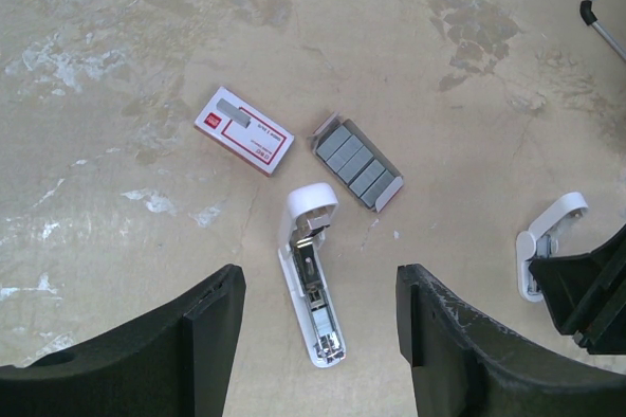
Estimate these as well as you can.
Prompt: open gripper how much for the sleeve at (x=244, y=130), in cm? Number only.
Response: 3.6

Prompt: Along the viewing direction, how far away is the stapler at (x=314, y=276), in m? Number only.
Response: 0.335

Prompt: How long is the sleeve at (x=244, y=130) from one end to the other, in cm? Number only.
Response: 6.8

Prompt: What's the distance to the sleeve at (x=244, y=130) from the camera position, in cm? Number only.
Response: 34.6

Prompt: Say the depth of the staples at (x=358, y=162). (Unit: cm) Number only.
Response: 38.1

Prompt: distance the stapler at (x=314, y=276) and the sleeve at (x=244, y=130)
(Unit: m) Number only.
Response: 0.122

